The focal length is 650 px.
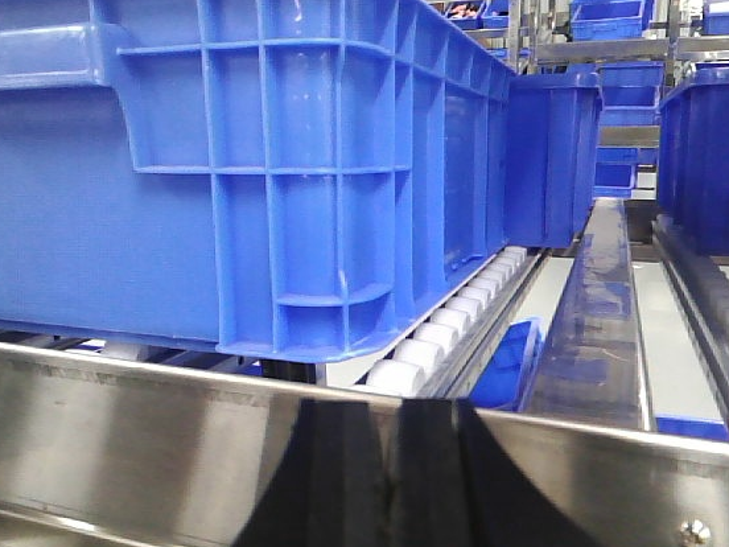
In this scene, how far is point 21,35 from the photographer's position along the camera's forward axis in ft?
0.953

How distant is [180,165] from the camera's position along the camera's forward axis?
297mm

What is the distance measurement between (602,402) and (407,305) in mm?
134

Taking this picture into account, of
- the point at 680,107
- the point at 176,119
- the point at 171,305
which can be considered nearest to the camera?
the point at 176,119

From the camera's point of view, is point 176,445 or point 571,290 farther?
point 571,290

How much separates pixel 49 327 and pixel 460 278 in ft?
0.833

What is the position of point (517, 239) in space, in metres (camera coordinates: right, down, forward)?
(0.160, -0.036, 0.682)

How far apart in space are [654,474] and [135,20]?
0.866 ft

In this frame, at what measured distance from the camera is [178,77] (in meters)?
0.287

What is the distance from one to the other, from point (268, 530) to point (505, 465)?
3.3 cm

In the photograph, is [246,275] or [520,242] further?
[520,242]

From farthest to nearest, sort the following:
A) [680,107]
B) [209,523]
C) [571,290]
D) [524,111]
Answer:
[680,107] > [524,111] > [571,290] > [209,523]

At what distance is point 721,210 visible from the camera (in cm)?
62.4

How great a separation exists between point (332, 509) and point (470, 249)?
450 millimetres

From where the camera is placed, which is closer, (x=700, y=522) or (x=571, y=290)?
(x=700, y=522)

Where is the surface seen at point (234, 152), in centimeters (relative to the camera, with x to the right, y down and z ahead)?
(-5.6, -5.2, 28.6)

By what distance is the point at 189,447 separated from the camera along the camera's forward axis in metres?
0.238

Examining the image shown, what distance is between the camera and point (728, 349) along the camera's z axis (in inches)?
15.30

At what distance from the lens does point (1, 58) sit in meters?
0.296

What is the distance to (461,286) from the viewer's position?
444mm

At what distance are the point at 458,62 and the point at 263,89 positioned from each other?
192 mm

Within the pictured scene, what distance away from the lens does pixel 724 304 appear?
0.455 meters

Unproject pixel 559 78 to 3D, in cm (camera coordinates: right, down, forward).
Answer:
(19.0, -19.0, 63.5)
